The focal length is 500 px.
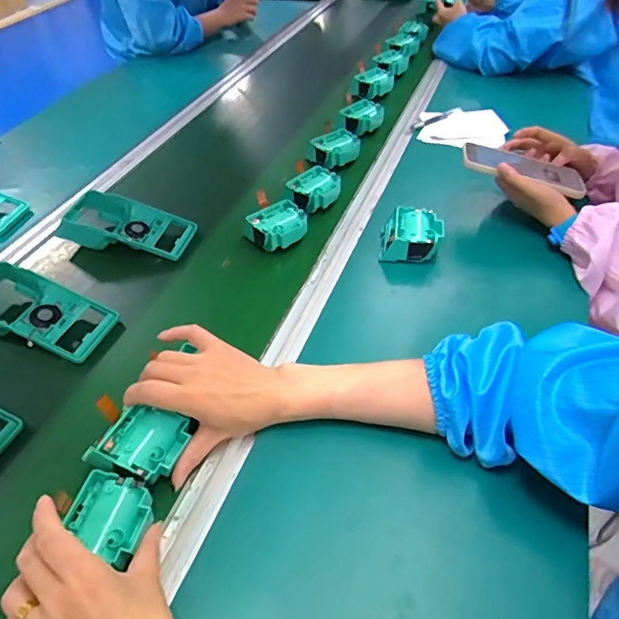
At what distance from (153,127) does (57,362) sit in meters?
1.54

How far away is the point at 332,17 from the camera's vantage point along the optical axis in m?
1.86

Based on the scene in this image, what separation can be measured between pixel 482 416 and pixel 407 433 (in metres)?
0.08

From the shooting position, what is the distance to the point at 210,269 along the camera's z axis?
0.69 meters

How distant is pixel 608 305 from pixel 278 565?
488mm

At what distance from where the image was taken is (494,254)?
2.206 ft

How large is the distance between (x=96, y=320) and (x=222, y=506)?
31.8 centimetres

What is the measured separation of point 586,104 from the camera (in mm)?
1064

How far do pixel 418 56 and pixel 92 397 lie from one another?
1101mm

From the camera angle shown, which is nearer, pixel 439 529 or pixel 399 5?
pixel 439 529

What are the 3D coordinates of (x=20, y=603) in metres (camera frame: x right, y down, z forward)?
(-0.200, 0.203, 0.343)

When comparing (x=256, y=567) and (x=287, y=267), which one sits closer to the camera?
(x=256, y=567)

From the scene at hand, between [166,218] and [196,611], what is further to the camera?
[166,218]

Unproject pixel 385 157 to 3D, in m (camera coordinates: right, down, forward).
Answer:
(0.134, -0.270, 0.879)

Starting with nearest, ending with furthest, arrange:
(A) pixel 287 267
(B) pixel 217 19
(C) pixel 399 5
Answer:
(A) pixel 287 267 < (B) pixel 217 19 < (C) pixel 399 5

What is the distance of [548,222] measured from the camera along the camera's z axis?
66.6 centimetres

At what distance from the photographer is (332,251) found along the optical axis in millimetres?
692

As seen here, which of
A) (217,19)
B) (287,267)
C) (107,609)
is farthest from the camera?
(217,19)

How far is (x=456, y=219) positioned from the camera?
0.79 meters

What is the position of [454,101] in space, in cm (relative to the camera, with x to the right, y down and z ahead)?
(30.5, -43.6, 104.3)

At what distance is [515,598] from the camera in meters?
0.38

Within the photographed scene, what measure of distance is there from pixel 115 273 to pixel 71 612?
47.3 cm

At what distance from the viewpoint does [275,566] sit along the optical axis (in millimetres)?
402
